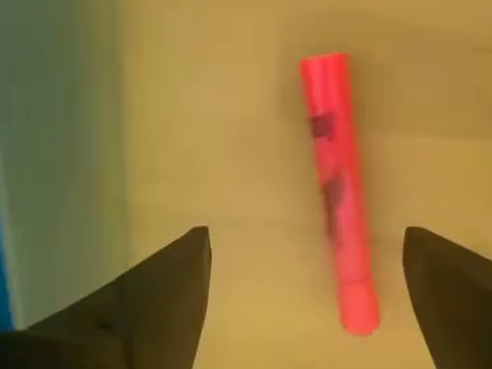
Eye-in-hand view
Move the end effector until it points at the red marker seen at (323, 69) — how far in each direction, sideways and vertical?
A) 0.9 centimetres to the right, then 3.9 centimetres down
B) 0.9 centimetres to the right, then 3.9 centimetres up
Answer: B)
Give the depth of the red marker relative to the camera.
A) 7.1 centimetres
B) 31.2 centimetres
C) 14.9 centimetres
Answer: C)
